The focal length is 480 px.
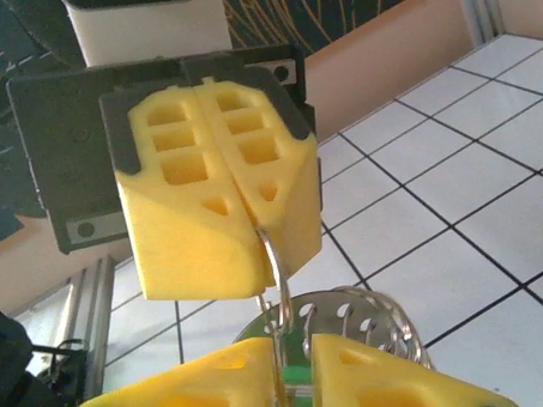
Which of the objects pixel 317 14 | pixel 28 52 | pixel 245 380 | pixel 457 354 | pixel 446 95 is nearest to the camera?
pixel 245 380

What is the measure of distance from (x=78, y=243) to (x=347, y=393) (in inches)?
5.18

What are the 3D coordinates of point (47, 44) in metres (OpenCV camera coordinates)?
(-0.098, -0.069, 0.206)

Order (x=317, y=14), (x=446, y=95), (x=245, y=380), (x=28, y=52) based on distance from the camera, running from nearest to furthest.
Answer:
1. (x=245, y=380)
2. (x=28, y=52)
3. (x=446, y=95)
4. (x=317, y=14)

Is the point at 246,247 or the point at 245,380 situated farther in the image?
the point at 246,247

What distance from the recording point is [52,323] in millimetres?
686

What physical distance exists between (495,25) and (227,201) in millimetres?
786

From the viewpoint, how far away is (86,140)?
15.2 cm

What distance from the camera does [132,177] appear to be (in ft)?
0.35

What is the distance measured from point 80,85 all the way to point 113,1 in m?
0.03

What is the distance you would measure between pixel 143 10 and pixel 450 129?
50.9cm

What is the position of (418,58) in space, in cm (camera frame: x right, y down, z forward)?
(24.0, -23.7, 75.4)

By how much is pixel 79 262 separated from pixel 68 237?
0.66 metres

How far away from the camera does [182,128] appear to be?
12.3 centimetres

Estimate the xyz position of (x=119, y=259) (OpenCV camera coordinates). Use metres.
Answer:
(-0.245, 0.089, 0.773)

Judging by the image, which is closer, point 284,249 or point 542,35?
point 284,249

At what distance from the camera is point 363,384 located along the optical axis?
0.232 ft

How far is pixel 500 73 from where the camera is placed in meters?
0.62

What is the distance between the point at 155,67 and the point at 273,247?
8.2cm

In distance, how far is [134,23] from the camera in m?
0.15

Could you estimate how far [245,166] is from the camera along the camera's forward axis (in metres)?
0.11

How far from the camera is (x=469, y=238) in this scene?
1.413ft

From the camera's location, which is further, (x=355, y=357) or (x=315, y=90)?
(x=315, y=90)
